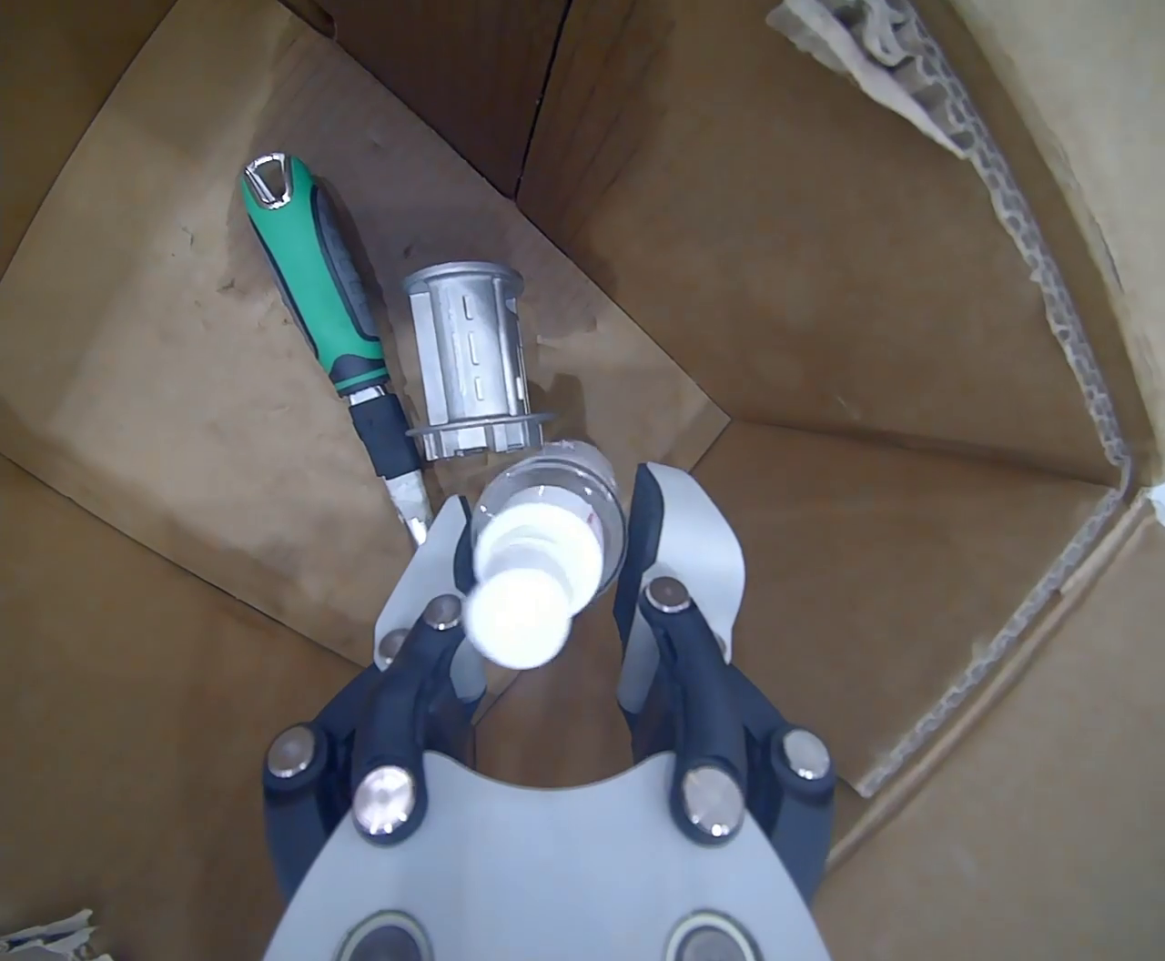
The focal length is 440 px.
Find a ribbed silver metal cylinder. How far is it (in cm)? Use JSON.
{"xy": [469, 353], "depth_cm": 15.2}
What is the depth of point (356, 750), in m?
0.069
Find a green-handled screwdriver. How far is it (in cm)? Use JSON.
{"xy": [319, 271], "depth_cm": 15.6}
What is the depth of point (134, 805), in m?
0.128
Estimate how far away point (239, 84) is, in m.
0.154
